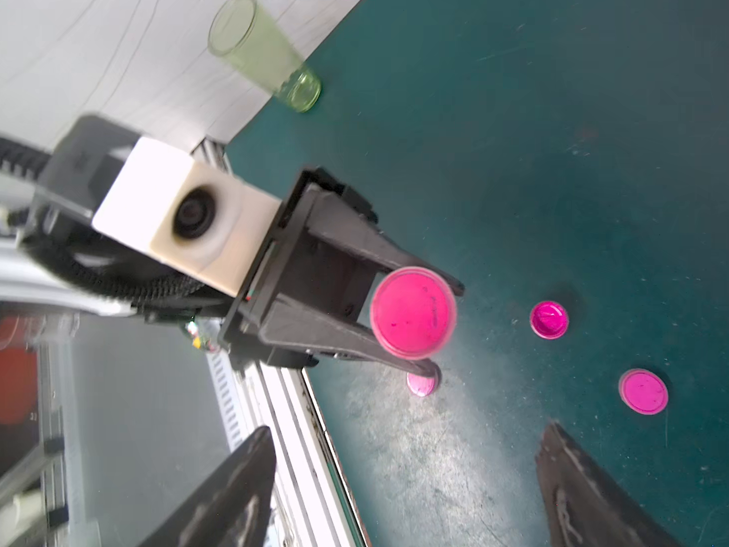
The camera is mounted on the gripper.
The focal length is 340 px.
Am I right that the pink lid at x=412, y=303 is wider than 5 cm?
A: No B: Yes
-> A
